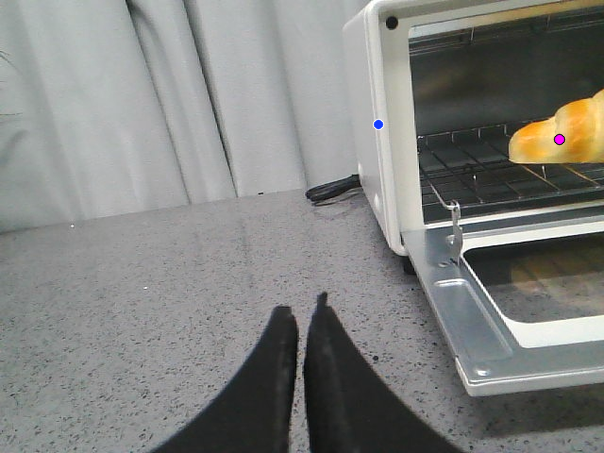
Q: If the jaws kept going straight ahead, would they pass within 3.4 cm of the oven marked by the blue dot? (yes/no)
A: no
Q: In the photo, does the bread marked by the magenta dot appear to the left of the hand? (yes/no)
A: no
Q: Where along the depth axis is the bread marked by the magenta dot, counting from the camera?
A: 31.2 cm
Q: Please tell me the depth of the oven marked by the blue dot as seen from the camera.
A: 31.7 cm
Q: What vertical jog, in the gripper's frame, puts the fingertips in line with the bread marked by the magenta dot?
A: 0.5 cm up
